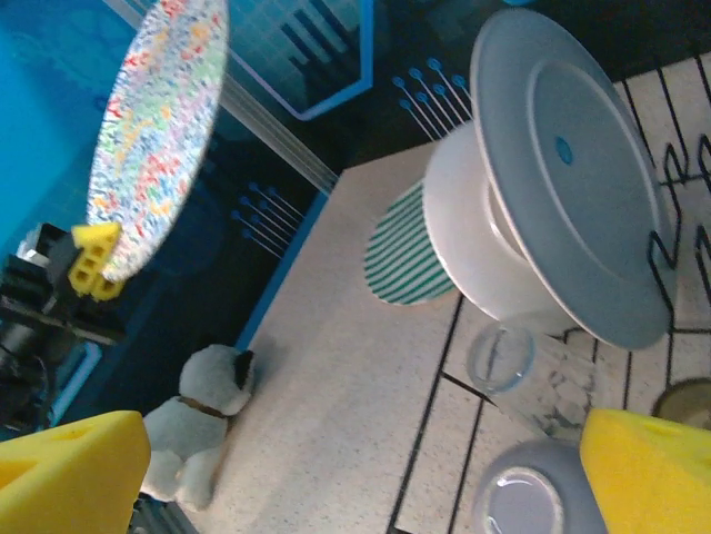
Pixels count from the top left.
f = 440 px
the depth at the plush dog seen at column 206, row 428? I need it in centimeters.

From where the picture was taken, the plush dog seen at column 206, row 428 is about 64.9 cm away.

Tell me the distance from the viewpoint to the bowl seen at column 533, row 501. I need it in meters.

In camera coordinates, the bowl seen at column 533, row 501 has a depth of 0.254 m.

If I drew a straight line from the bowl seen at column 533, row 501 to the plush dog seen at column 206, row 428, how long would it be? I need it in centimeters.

Between the bowl seen at column 533, row 501 and the plush dog seen at column 206, row 428, the distance is 52.5 cm.

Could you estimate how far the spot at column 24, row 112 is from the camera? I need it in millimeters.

The z-distance from the camera to the spot at column 24, row 112 is 676 mm.

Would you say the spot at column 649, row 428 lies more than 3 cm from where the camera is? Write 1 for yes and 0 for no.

1

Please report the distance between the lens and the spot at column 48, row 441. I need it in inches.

The spot at column 48, row 441 sits 3.0 in from the camera.

